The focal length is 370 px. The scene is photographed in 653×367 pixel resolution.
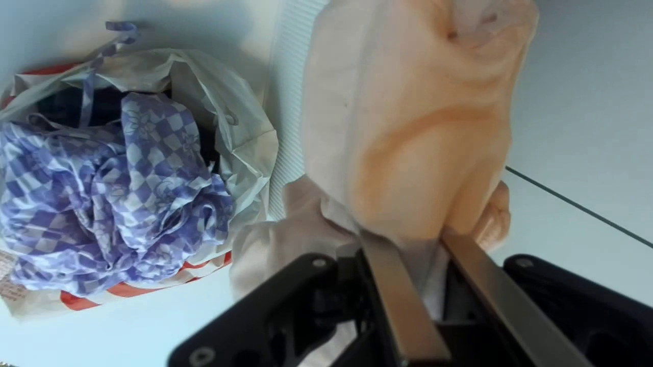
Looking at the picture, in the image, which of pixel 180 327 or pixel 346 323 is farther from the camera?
pixel 180 327

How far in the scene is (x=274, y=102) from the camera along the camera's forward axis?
491 millimetres

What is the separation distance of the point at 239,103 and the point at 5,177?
9.14 inches

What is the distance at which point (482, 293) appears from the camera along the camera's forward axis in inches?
3.85

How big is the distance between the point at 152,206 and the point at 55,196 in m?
0.094

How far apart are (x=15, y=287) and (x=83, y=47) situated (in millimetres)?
308

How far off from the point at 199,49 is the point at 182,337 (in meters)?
0.505

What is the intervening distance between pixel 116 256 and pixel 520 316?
15.17 inches

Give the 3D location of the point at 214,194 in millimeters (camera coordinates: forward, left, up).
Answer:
(429, 130, -11)

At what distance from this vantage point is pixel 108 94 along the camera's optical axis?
1.217 ft

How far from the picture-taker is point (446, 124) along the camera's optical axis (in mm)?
114

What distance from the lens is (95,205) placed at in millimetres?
359

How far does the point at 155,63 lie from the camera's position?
1.255 ft

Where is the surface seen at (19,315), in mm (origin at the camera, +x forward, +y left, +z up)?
(490, 404, -171)

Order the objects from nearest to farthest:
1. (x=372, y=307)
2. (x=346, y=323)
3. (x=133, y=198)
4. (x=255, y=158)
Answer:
(x=372, y=307)
(x=346, y=323)
(x=133, y=198)
(x=255, y=158)

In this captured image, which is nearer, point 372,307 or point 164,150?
point 372,307

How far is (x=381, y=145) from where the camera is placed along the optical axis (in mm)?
118

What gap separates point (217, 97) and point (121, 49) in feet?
0.375

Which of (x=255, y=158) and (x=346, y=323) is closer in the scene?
(x=346, y=323)

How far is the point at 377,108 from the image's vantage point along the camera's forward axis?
115mm

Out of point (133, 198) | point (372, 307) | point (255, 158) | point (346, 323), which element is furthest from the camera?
point (255, 158)

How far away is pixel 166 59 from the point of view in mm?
392

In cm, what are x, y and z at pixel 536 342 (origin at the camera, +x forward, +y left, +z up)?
(7.7, -4.3, -3.2)
